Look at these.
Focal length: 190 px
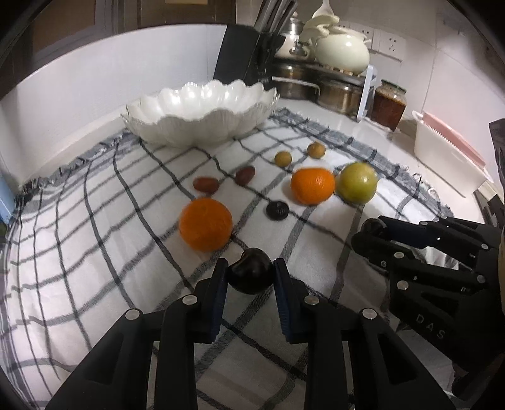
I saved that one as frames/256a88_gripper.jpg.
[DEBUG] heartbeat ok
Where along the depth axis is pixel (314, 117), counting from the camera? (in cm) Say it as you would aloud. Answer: forty-one centimetres
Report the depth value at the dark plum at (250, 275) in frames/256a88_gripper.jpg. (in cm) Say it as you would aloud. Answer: eleven centimetres
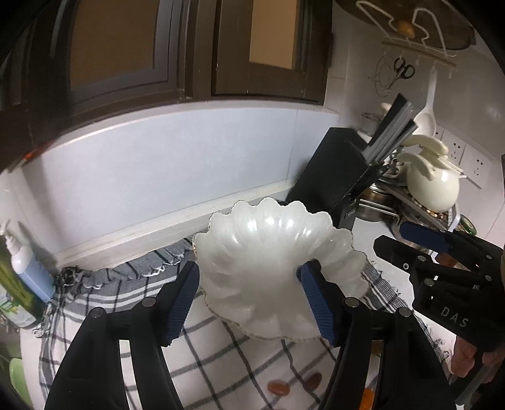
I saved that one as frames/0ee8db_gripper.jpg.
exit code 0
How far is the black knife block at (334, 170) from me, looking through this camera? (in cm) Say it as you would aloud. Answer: thirty-four centimetres
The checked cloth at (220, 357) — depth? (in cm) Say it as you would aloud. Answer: twenty-one centimetres
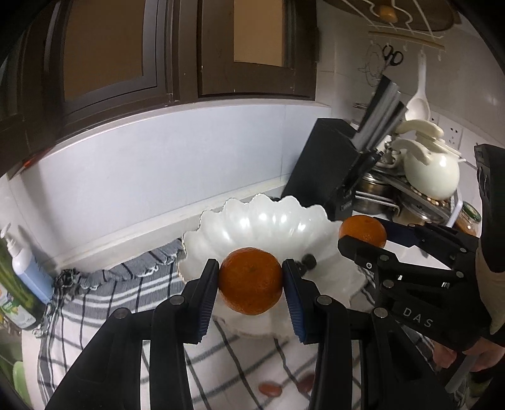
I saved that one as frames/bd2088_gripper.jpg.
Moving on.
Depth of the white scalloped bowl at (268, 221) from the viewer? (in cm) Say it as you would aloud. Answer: thirty-nine centimetres
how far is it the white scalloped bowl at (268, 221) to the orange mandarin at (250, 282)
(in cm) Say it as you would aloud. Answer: twenty-nine centimetres
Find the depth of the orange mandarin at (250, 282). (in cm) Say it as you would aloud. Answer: eleven centimetres
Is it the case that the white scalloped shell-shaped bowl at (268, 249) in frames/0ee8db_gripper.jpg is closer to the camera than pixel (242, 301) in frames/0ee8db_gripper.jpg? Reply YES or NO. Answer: NO
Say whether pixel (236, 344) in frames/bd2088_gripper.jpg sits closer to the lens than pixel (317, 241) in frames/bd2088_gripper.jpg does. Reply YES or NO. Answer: YES
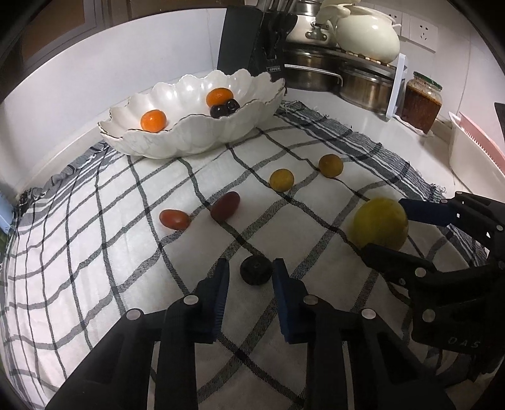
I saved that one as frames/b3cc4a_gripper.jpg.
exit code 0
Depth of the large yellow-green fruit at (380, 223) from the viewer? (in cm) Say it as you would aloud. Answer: twelve centimetres
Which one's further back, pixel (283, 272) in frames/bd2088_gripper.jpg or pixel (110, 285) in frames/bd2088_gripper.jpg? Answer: pixel (110, 285) in frames/bd2088_gripper.jpg
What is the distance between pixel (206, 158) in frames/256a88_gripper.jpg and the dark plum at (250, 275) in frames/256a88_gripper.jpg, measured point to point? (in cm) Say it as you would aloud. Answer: twenty centimetres
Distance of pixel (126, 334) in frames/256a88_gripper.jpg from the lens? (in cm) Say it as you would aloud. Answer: five centimetres
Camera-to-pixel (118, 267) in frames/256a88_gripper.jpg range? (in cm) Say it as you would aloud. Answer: fourteen centimetres
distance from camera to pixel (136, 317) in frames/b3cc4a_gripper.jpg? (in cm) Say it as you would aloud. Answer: six centimetres
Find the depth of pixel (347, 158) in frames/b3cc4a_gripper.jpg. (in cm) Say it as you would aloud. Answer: twenty-two centimetres
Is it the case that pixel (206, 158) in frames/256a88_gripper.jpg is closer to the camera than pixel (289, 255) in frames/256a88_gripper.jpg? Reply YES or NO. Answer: NO
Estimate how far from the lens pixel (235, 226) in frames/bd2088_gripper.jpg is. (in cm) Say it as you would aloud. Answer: thirty-seven centimetres
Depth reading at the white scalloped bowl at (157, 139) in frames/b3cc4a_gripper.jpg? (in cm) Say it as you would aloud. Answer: sixteen centimetres
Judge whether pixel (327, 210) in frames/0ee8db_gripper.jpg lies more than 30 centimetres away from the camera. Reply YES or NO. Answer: YES
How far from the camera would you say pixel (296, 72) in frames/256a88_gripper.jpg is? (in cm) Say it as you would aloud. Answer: forty-four centimetres
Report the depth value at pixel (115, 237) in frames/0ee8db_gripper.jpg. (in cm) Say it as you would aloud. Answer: thirty centimetres
